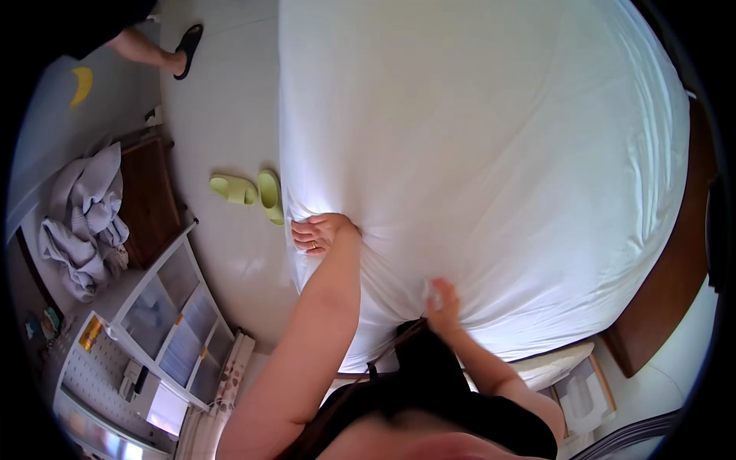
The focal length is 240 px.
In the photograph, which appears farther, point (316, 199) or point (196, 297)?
point (196, 297)

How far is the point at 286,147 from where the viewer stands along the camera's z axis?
0.40m

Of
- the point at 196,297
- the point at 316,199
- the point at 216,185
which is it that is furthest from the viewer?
the point at 196,297

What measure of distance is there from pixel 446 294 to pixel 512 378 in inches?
9.94

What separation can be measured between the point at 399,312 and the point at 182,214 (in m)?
1.20

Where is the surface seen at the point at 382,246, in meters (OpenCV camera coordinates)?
(0.038, 0.021, 0.492)

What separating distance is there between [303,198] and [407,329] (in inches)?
21.62

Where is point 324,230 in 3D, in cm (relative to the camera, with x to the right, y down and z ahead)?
(-8.4, -1.4, 50.0)

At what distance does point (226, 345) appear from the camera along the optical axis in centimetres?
151.3

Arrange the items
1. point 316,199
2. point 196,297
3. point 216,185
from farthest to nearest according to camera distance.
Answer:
point 196,297
point 216,185
point 316,199

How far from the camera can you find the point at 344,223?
0.50m

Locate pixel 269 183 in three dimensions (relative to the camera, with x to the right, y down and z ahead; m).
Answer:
(-0.409, -0.232, 0.944)

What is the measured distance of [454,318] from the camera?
0.49 metres

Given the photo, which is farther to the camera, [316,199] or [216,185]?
[216,185]

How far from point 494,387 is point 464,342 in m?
0.13

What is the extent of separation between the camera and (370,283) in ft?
1.82

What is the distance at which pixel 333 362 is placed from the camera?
0.28 m

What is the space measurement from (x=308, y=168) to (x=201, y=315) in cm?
132.3

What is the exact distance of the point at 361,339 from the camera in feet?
2.23

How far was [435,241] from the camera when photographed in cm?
46.5

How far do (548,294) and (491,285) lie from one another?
0.28 m

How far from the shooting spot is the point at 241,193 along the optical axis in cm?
94.1
